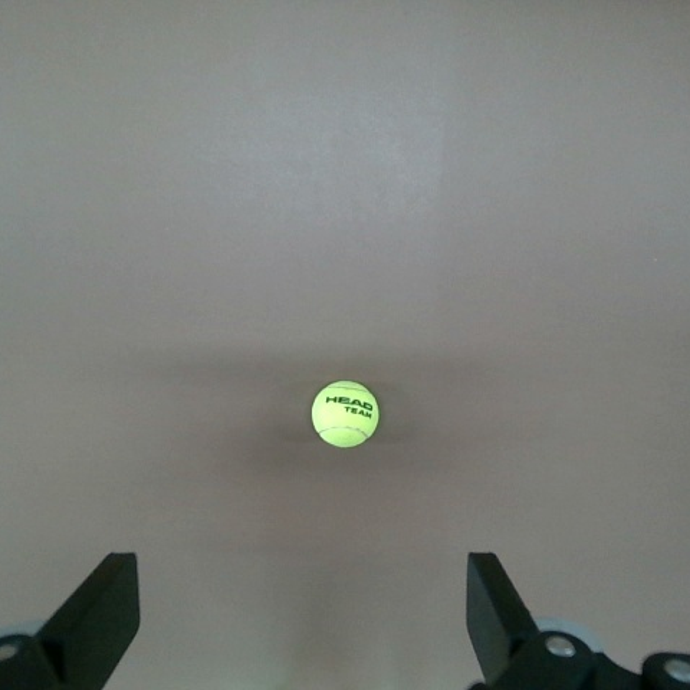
Operator: How far into the scene is the tennis ball, counting from the camera, in inches?
Robot: ~21.0 inches
Operator: is the tennis ball left of the jaws
Write 1 for yes and 0 for no.
Robot: 0
